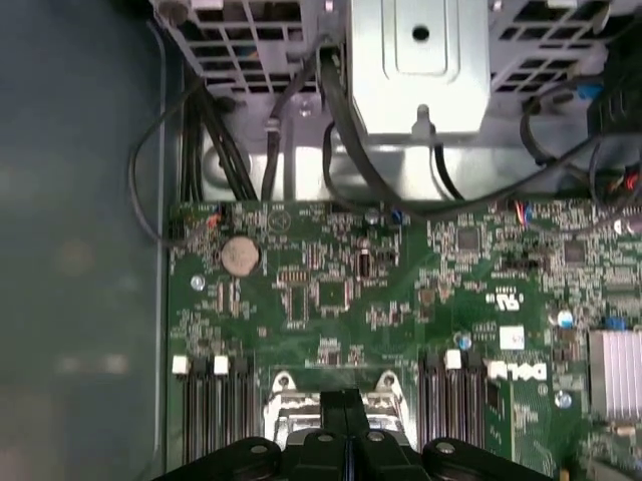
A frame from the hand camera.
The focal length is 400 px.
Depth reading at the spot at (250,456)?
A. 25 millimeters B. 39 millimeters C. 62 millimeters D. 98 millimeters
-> D.
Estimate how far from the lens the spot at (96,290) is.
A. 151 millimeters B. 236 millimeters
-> A.
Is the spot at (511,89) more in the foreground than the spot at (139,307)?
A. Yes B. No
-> B.
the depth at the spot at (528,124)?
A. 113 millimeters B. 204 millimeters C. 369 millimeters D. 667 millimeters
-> B.
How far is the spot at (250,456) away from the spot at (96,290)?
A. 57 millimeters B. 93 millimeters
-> B.
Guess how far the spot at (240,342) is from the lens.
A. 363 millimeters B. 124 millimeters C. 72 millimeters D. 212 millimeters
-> D.
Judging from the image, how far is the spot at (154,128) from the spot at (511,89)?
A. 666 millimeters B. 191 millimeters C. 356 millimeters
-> B.
